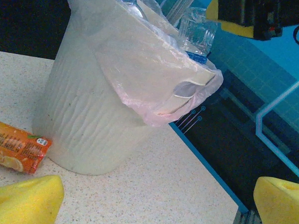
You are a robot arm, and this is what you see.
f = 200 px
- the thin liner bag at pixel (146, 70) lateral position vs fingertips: 1.6 cm to the left.
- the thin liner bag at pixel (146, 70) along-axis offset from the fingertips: 17.3 cm.
